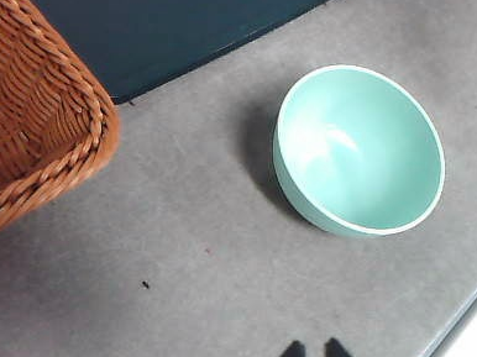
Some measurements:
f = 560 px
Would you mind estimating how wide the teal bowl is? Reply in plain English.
The teal bowl is approximately 11.8cm in width.
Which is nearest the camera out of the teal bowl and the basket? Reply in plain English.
Out of the teal bowl and the basket, closest to the camera is the basket.
